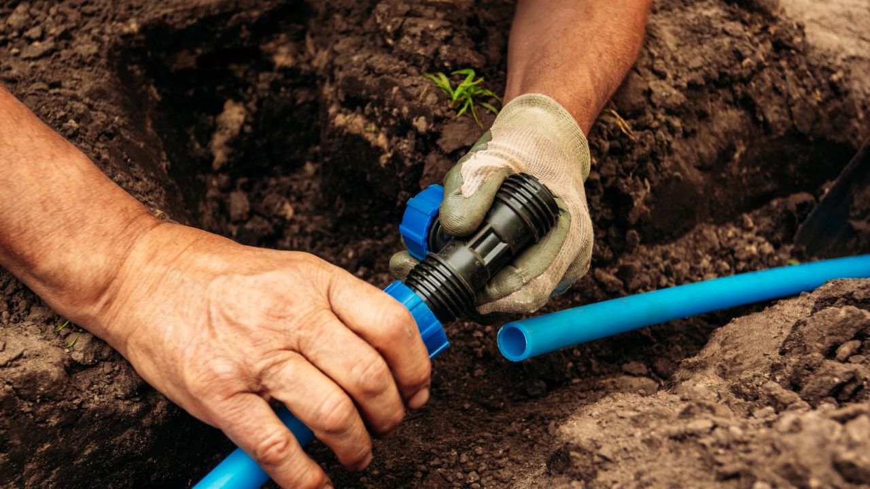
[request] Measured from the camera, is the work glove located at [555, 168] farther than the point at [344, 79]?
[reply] No.
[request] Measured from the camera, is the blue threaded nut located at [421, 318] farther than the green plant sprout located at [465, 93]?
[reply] No.
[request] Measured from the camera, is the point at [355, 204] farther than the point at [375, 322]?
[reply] Yes.
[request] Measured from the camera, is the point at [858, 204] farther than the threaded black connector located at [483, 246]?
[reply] Yes.
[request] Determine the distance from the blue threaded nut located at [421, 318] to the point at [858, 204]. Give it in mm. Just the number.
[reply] 427
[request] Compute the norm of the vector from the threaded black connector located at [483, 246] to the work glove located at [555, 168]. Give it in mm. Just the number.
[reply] 85
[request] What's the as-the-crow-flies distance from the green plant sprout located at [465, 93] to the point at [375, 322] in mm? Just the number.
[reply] 245
